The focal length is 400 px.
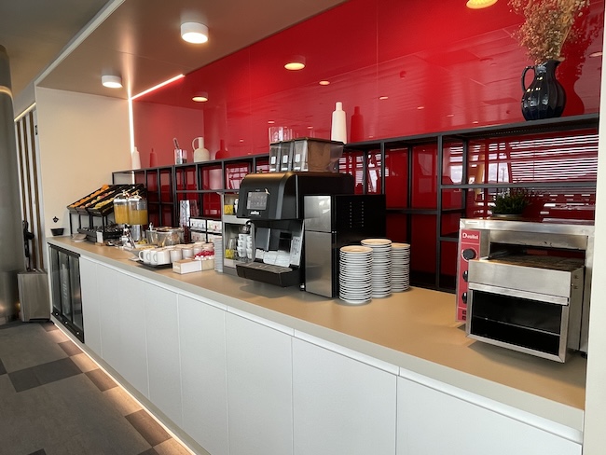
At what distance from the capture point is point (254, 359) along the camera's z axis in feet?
5.27

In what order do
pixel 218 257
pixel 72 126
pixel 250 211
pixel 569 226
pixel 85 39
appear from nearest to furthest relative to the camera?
pixel 569 226
pixel 250 211
pixel 218 257
pixel 85 39
pixel 72 126

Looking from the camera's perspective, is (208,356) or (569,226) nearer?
(569,226)

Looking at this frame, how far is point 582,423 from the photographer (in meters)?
0.82

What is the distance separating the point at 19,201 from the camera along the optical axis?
4355 mm

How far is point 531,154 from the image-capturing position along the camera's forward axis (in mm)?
1626

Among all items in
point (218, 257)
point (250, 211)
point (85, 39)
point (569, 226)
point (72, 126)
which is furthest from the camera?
point (72, 126)

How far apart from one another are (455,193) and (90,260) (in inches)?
104

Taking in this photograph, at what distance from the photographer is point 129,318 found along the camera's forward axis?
8.27 ft

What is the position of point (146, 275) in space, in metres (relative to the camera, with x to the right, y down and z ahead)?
(-0.90, 0.28, 2.30)

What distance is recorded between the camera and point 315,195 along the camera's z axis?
1.73m

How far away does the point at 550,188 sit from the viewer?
1.57 meters

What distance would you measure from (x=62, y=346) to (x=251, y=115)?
2717mm

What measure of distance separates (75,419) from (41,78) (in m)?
3.10

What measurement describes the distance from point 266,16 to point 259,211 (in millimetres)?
1406

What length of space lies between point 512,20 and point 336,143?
901 millimetres

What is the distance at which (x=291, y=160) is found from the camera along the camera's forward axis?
2.01 m

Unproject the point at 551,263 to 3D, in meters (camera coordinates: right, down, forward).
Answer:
(0.66, 0.10, 1.07)

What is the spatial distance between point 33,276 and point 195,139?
2388 millimetres

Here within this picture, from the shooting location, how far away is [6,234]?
426cm

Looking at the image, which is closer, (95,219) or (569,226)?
(569,226)

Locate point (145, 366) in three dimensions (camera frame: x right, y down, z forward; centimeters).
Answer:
(-93, 83, 238)

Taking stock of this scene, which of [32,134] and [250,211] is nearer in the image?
[250,211]
